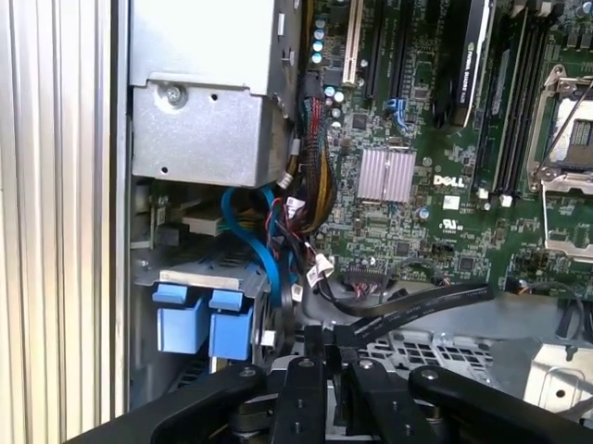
- does pixel (340, 147) exceed 0.15m in distance from the camera
Reply YES or NO.
- YES
- What's the depth of pixel (32, 54) in this frame? Round it.
- 0.33m
- Say the depth of pixel (190, 107). Round it.
- 0.17m
- closest to cam between pixel (323, 382) and pixel (191, 150)?
- pixel (323, 382)
- What's the camera depth reading for pixel (578, 330)? Round it.
- 0.34m
